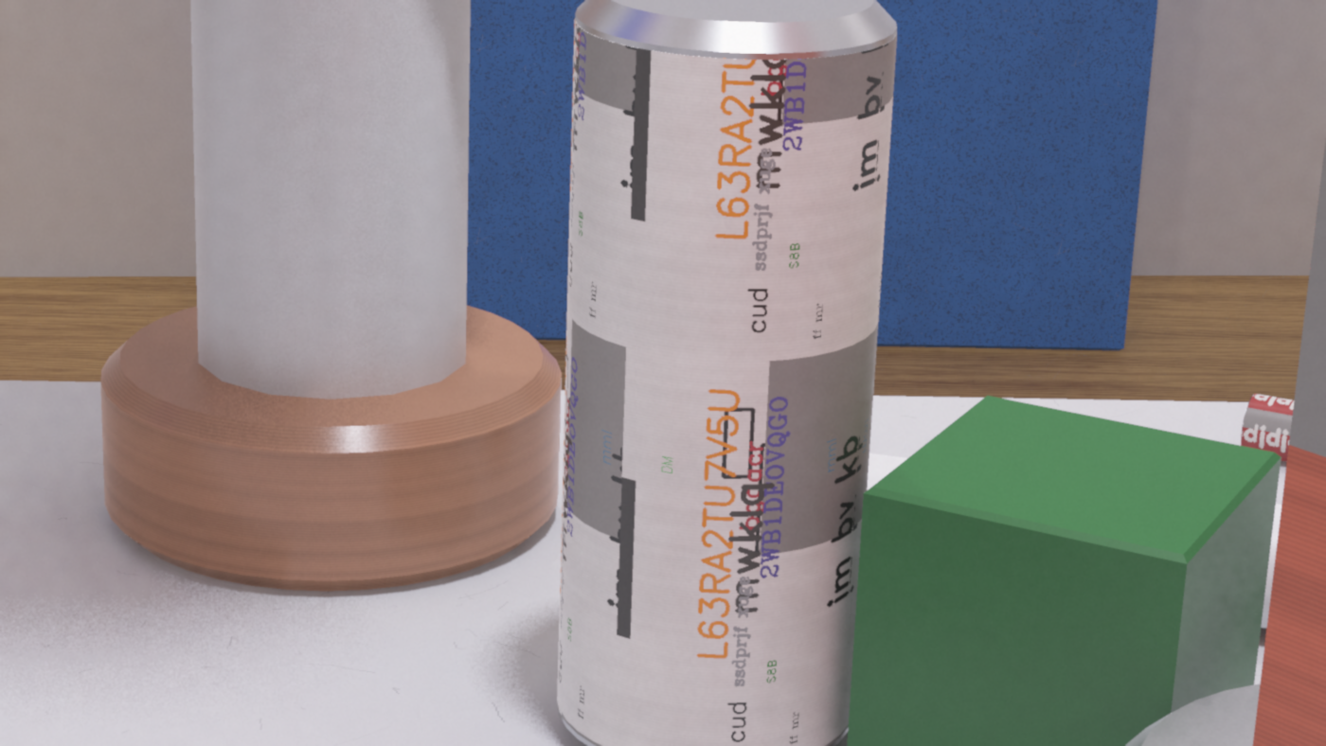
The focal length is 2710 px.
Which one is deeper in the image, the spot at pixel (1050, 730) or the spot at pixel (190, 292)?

Ranking the spot at pixel (190, 292) and the spot at pixel (1050, 730) by depth, the farther comes out as the spot at pixel (190, 292).

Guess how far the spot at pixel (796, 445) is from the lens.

The spot at pixel (796, 445) lies at roughly 44.6 cm from the camera.

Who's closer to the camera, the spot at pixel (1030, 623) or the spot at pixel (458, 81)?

Of the spot at pixel (1030, 623) and the spot at pixel (458, 81), the camera is closer to the spot at pixel (1030, 623).

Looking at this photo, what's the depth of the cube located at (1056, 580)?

The cube located at (1056, 580) has a depth from the camera of 44.0 cm.

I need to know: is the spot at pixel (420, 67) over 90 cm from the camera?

nope

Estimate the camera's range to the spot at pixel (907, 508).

From the lens, the spot at pixel (907, 508) is about 44.9 cm away.

